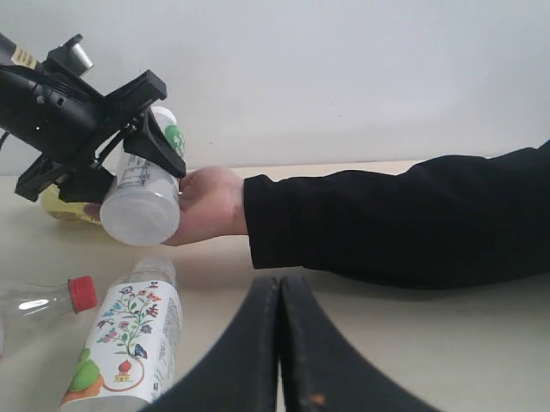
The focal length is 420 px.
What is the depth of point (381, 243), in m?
0.365
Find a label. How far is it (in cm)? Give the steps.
Location: (126, 360)
Edge pixels: (89, 333), (174, 367)
Size in pixels = √((174 − 89)² + (367 − 333)²) = 92 px
Actual size ≈ 6.5 cm
Depth = focal length × actual size ÷ size in pixels = 420 × 6.5 ÷ 92 = 29.7 cm
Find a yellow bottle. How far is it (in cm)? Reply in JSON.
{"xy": [56, 208], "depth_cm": 54.6}
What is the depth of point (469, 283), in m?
0.383
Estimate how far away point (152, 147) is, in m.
0.338
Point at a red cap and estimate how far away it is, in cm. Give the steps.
Location: (81, 287)
Edge pixels: (79, 277), (86, 309)
Size in pixels = √((86 − 79)² + (309 − 277)²) = 33 px
Actual size ≈ 3.0 cm
Depth = focal length × actual size ÷ size in pixels = 420 × 3.0 ÷ 33 = 38.2 cm
